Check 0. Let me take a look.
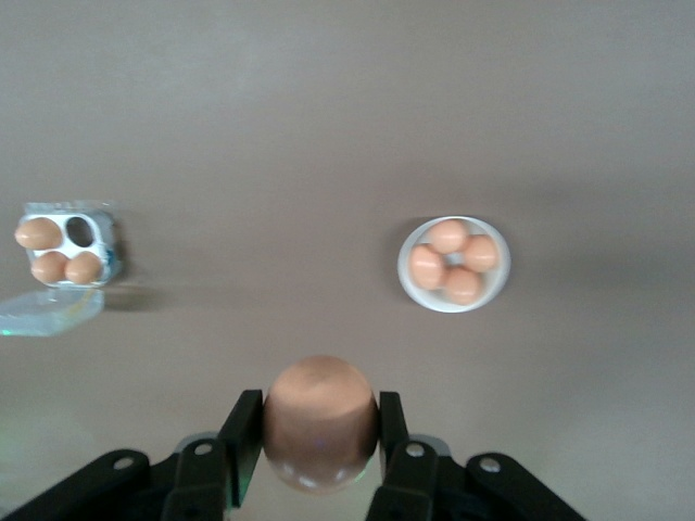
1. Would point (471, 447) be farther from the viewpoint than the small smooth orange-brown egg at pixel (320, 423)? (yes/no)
Yes
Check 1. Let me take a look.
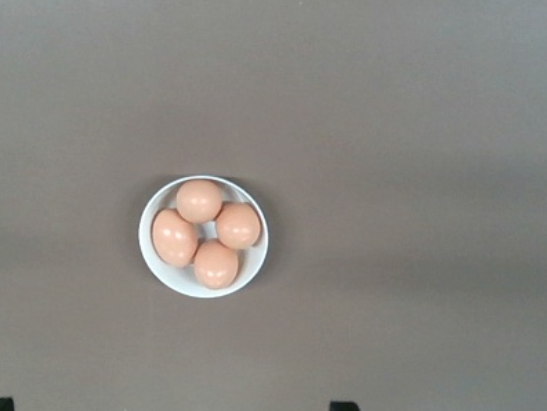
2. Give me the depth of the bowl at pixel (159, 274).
0.498 meters
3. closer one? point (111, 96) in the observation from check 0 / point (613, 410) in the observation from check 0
Point (111, 96) in the observation from check 0
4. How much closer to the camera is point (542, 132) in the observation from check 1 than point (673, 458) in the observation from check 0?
0.094 meters
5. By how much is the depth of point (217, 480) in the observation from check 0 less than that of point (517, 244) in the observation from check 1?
0.442 meters
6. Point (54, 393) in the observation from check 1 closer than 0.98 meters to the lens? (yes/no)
Yes
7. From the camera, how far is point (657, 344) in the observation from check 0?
0.545 meters
